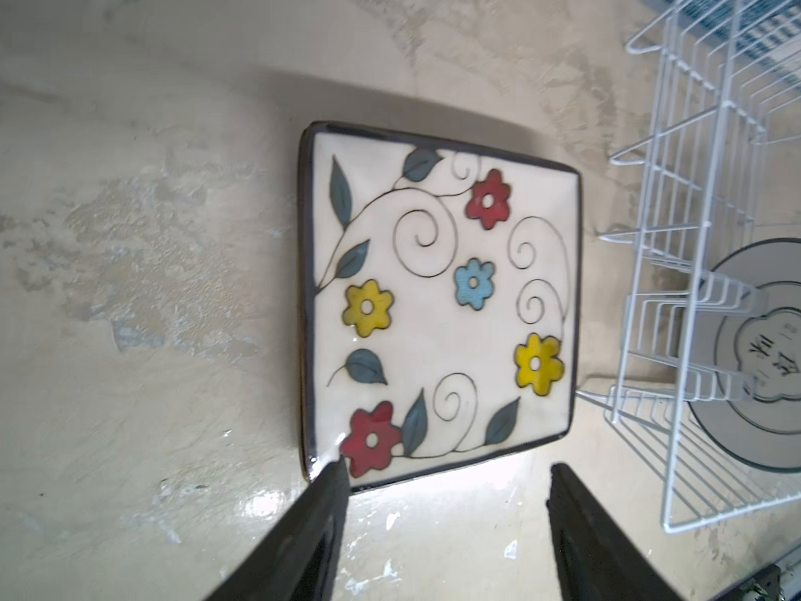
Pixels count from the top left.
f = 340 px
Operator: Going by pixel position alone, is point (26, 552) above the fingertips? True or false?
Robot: False.
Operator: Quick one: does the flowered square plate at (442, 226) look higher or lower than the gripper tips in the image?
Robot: Higher.
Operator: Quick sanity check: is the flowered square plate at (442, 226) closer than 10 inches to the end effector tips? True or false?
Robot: True.
